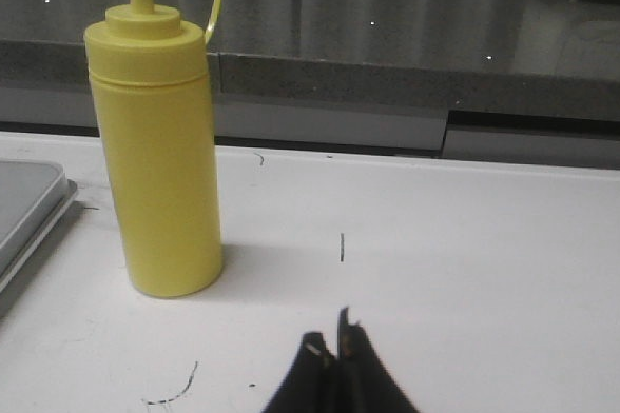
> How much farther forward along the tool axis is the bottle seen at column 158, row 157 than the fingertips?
18.2 cm.
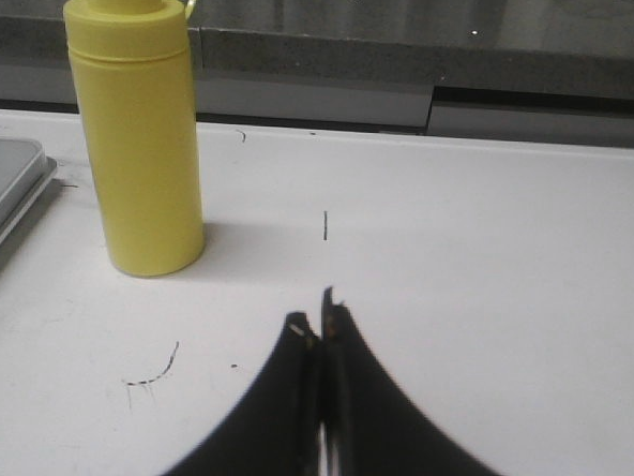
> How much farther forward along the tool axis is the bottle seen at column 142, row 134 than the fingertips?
18.3 cm.
